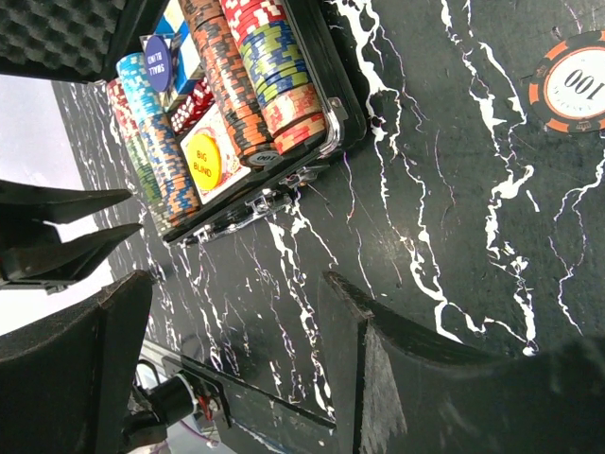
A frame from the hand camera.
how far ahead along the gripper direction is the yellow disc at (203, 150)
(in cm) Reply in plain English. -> Looking down the gripper's axis, the fingertips are behind the yellow disc at (203, 150) by 19.5 centimetres.
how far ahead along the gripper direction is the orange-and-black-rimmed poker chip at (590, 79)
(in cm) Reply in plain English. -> Looking down the gripper's axis, the fingertips are behind the orange-and-black-rimmed poker chip at (590, 79) by 7.0 centimetres.
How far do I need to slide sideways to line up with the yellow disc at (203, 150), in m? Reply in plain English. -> The left/right displacement of the yellow disc at (203, 150) relative to the tool tip is 0.032 metres left.
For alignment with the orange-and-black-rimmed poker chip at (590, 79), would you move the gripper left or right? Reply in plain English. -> Horizontally, the orange-and-black-rimmed poker chip at (590, 79) is offset from the gripper to the right.
